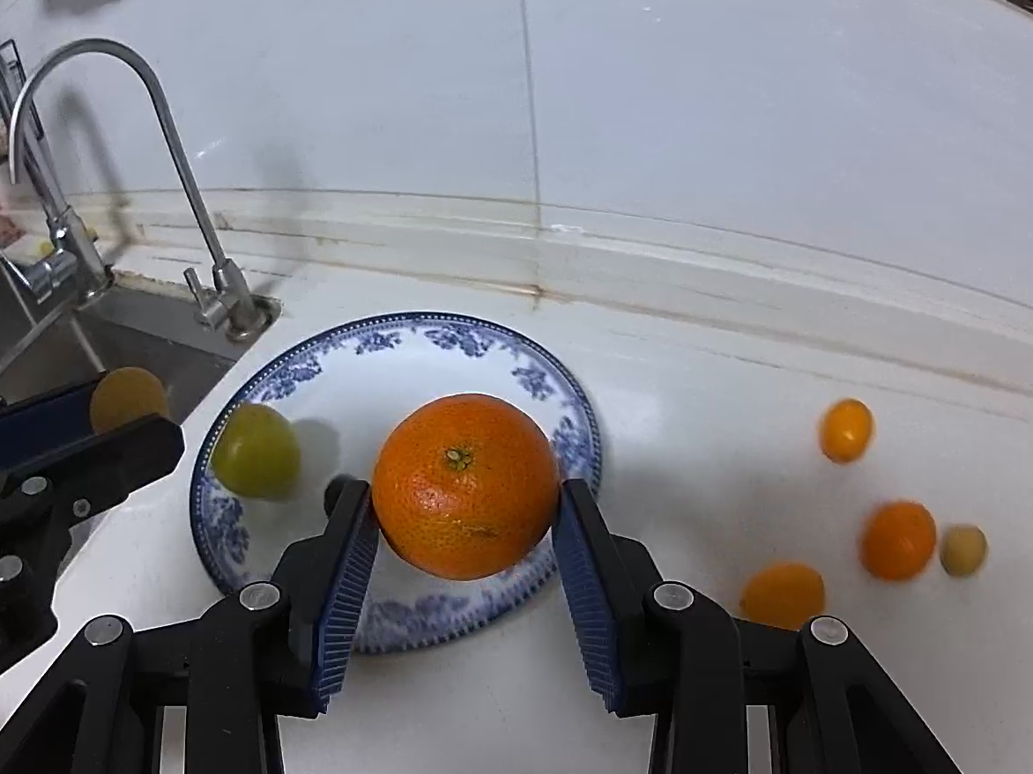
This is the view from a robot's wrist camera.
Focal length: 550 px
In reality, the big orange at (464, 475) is 3.9 centimetres wide.
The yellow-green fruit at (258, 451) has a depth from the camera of 24.8 centimetres.
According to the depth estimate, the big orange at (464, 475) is 10.4 centimetres from the camera.
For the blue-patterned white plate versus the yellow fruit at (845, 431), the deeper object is the blue-patterned white plate.
